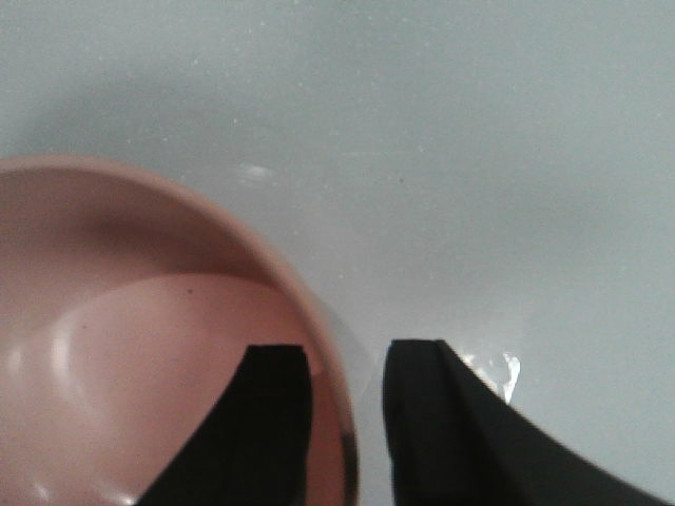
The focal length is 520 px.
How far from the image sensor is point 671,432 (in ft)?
0.550

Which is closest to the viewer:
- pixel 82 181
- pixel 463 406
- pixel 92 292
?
pixel 463 406

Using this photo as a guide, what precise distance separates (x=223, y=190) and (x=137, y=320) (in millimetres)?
48

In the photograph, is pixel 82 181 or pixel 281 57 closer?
pixel 82 181

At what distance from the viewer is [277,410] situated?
0.269 ft

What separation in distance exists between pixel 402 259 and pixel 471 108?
0.172 feet

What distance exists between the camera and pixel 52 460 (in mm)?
148

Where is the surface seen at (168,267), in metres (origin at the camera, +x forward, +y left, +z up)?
(0.153, 0.049, -0.008)

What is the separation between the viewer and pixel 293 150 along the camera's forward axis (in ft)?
0.549

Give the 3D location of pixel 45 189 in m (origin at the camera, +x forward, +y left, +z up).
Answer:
(0.125, 0.069, 0.012)

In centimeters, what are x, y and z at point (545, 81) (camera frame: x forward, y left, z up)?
(16.0, -6.5, 4.9)

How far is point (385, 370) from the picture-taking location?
104 mm

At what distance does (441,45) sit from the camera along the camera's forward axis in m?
0.162

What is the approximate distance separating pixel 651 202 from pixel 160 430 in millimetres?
163

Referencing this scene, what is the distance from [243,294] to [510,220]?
0.284ft

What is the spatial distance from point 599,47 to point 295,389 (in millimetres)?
138

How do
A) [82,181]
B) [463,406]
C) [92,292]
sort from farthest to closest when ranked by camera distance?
[92,292], [82,181], [463,406]

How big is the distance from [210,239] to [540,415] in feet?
0.389

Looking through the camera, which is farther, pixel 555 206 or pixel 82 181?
pixel 555 206

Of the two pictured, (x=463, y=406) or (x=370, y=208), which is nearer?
(x=463, y=406)

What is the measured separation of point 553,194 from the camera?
0.535 feet

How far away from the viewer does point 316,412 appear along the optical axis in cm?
13.6

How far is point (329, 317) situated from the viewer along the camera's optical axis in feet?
0.568
